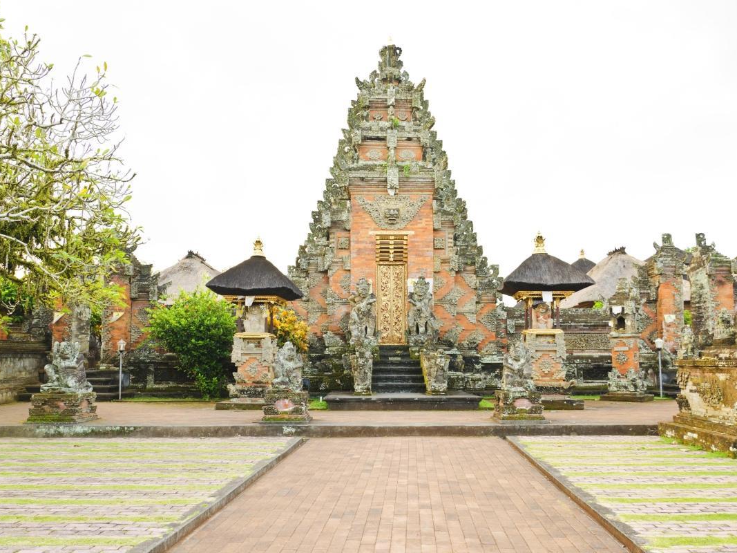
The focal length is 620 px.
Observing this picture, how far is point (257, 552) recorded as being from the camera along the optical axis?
491 cm

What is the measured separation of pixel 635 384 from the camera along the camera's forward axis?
18.6 m

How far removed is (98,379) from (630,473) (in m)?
17.0

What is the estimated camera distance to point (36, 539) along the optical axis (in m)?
4.96

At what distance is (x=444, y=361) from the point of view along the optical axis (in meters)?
16.2

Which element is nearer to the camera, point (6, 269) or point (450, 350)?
point (6, 269)

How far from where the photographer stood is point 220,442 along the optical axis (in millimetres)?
10498

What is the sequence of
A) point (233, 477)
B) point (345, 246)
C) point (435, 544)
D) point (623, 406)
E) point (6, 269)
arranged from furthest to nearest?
point (345, 246) > point (623, 406) > point (6, 269) > point (233, 477) > point (435, 544)

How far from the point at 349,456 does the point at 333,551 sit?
452 cm

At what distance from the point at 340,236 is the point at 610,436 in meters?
11.7

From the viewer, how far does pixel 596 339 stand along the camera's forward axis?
23096mm

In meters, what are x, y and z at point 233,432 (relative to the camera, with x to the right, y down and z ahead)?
(-2.47, 2.86, 11.40)

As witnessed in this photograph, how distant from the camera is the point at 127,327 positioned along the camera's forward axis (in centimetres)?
2168

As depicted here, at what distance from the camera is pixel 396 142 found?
21201 millimetres

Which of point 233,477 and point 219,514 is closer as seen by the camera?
point 219,514

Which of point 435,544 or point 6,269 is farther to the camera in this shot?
point 6,269

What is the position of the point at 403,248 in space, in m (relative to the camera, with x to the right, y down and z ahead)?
(1.16, -0.92, 20.20)

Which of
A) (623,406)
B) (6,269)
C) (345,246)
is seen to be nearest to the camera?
(6,269)

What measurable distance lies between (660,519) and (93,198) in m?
9.77

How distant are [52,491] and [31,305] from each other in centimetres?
1706

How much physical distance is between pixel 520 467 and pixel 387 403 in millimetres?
7100

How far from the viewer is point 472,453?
9.53 m

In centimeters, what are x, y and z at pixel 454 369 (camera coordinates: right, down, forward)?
(264, 284, 1881)
